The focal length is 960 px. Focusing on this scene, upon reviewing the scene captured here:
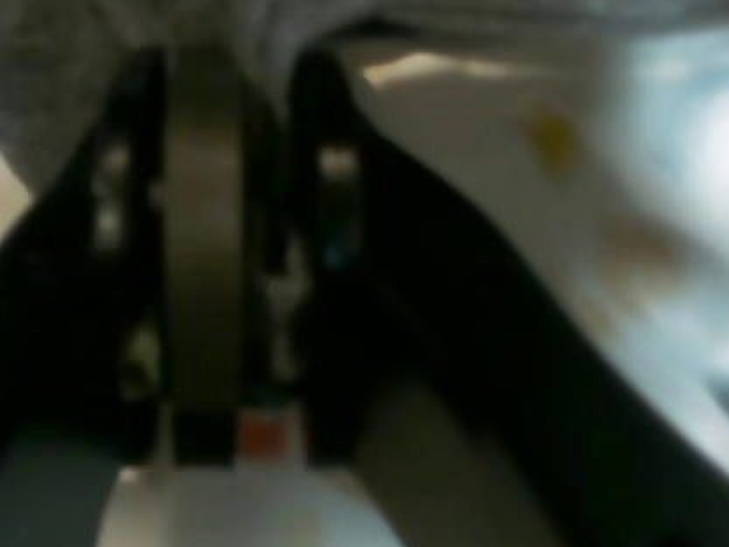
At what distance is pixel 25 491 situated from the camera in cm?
7.0

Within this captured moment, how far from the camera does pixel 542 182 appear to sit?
0.112m

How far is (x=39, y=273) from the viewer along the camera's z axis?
8.0 centimetres

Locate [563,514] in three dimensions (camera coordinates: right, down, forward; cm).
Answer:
(1.2, 1.5, 6.3)

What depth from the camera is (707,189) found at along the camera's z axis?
11.1 cm

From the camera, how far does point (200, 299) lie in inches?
3.40

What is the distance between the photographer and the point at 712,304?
0.115 m

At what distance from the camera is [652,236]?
0.114 m

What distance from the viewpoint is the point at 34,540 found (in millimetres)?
74

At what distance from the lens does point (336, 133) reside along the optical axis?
92 millimetres
